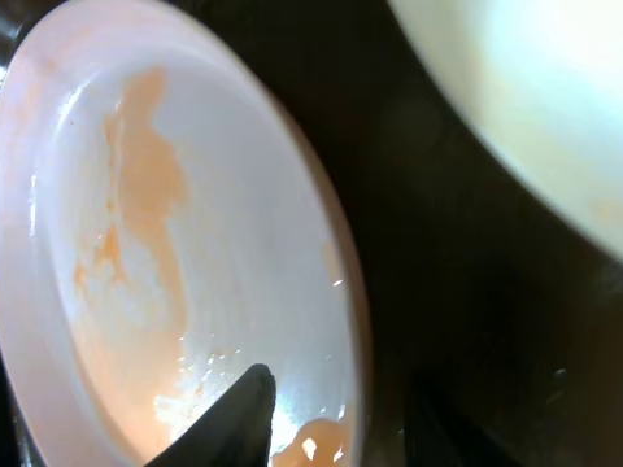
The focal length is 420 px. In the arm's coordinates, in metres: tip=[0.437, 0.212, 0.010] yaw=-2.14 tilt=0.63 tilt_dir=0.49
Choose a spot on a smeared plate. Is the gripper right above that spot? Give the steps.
Smeared plate: pixel (157, 234)
Going straight down, the gripper lands at: (360, 366)
Error right in the image ~ -0.073 m
Error up in the image ~ 0.028 m
Image right, in the arm's axes = (cos(yaw), sin(yaw)) = (cos(-2.14), sin(-2.14)) = (-0.539, -0.842)
Image up, in the arm's axes = (-sin(yaw), cos(yaw)) = (0.842, -0.539)
Move = error right * image right + error up * image up = -0.073 * (-0.539, -0.842) + 0.028 * (0.842, -0.539) = (0.063, 0.046) m
New position = tip + move = (0.437, 0.212) + (0.063, 0.046) = (0.500, 0.258) m
Distance to move = sqrt(0.063**2 + 0.046**2) = 0.078 m
Lined up (within 0.02 m)? 0.078 >= 0.02, so no
